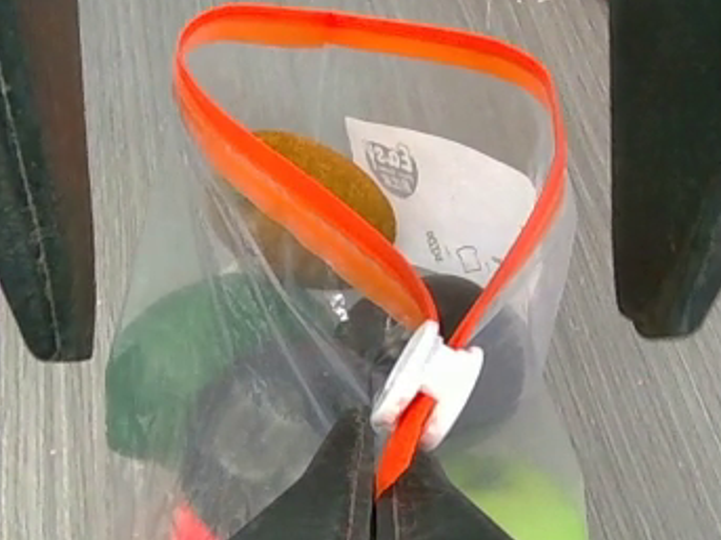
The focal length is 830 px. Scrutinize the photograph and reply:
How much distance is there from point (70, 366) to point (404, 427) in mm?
305

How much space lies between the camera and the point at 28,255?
87 millimetres

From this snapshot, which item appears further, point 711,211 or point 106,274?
point 106,274

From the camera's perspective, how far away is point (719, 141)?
0.09 metres

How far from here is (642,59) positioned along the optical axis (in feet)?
0.36

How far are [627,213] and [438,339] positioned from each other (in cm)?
3.2

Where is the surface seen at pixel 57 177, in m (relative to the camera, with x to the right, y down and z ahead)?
(-0.031, -0.009, 0.085)

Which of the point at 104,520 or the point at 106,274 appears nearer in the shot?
the point at 104,520

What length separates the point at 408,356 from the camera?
110mm

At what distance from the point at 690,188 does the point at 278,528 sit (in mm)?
63

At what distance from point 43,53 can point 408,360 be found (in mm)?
56

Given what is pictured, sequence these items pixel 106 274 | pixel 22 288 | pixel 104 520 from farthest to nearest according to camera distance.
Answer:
1. pixel 106 274
2. pixel 104 520
3. pixel 22 288

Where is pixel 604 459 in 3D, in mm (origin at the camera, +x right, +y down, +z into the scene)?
(115, 89, 380)

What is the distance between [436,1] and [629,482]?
1.058 feet

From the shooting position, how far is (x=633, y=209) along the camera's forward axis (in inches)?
4.47

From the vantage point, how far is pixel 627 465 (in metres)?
0.38

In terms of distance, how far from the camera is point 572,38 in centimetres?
53.0

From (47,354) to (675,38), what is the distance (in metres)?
0.08

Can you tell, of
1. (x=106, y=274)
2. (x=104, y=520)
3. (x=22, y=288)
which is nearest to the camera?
(x=22, y=288)

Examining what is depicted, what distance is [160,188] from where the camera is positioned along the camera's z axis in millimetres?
436

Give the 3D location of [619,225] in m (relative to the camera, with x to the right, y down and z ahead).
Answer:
(0.037, -0.006, 0.118)

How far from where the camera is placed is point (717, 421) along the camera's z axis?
1.299 ft

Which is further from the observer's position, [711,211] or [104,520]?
[104,520]
